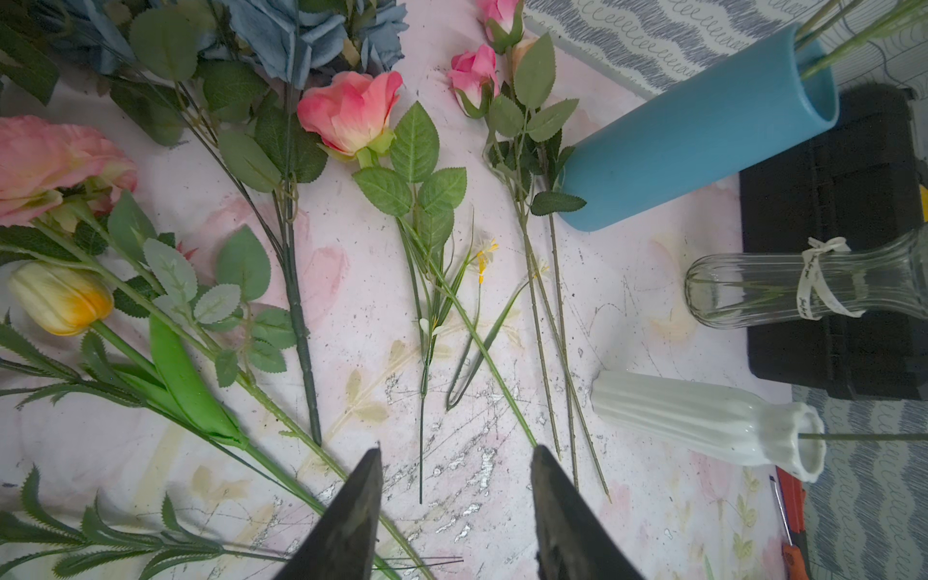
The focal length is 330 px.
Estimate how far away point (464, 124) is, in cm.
35.1
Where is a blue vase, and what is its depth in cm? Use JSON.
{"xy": [742, 111], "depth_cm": 22.6}
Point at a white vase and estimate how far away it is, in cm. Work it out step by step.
Position in the image: (717, 419)
Edges: (701, 452), (718, 385)
Size in pixels = √((718 - 701)² + (452 - 385)²) = 69 px
Real size ≈ 5.6 cm
Distance = focal length × real size / size in pixels = 330 × 5.6 / 69 = 26.8 cm
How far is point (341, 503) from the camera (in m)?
0.073
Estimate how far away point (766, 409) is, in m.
0.251
